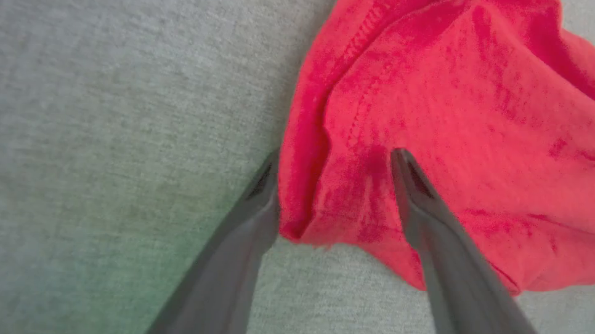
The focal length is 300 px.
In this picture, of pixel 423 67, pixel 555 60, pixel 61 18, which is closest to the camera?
pixel 61 18

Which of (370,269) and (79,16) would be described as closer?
(79,16)

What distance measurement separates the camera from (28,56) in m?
0.080

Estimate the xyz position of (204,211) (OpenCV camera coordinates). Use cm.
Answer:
(-3.0, 1.4, 10.4)

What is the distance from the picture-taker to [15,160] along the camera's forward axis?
82mm

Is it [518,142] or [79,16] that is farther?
[518,142]

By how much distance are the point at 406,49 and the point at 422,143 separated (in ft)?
0.133

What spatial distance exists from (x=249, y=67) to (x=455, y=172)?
0.100 m

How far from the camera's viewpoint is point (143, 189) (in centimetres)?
9.5

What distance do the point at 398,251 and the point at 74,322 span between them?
115 mm

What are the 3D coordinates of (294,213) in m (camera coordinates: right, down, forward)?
(-0.001, 0.016, 0.113)

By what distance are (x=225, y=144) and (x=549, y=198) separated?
17.3 cm

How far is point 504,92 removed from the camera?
0.136m

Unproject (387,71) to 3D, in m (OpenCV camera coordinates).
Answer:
(0.035, -0.037, 0.112)

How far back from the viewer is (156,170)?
96mm

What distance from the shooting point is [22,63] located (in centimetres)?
8.0

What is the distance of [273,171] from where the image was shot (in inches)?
3.87

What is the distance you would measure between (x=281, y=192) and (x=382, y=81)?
0.187 ft

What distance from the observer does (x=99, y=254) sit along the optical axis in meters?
0.095

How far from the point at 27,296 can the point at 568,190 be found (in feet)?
0.796

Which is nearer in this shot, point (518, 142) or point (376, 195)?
point (376, 195)

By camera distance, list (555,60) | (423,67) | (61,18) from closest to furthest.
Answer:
(61,18) < (423,67) < (555,60)

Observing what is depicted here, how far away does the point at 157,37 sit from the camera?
0.295 ft
